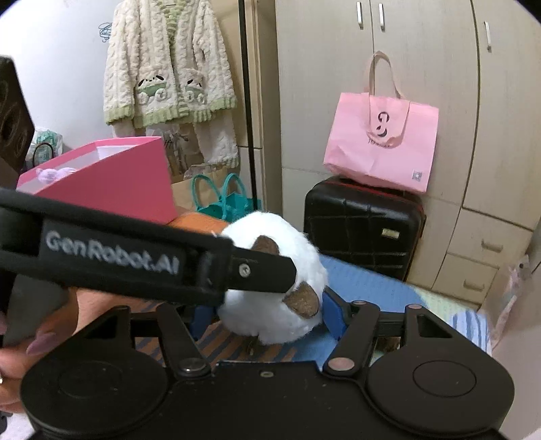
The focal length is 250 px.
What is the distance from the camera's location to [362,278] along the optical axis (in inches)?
8.48

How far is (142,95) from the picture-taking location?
757mm

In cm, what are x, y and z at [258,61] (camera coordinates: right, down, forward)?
(-3.2, -75.9, 91.4)

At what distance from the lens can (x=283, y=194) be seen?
104.9 centimetres

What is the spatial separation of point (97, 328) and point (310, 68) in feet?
3.020

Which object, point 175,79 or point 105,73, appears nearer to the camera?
point 105,73

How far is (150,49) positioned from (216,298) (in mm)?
1042

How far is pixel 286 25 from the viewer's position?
2.204 feet

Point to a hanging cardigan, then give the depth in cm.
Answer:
(166, 68), 75.5 cm

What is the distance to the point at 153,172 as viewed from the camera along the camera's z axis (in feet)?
0.883

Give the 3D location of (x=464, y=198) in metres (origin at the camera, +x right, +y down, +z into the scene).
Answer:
(0.658, -0.122, 0.641)

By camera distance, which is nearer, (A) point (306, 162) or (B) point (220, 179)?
(A) point (306, 162)

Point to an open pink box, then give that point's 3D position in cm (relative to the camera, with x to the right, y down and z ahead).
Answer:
[118,179], at (-15.4, -5.8, 22.8)

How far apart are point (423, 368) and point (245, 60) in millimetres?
798

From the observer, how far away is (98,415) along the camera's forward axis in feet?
0.103

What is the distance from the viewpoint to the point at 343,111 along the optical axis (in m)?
0.676

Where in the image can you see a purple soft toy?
(51, 174)

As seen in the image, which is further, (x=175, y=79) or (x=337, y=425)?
(x=175, y=79)

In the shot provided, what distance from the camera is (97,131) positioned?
1.154 meters

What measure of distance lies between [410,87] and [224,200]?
32.52 inches

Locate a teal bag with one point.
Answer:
(227, 200)
